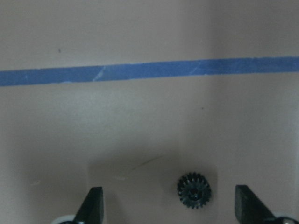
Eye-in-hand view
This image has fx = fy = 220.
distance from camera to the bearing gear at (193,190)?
Its depth is about 147 mm.
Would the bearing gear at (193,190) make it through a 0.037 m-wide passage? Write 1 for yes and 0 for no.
1
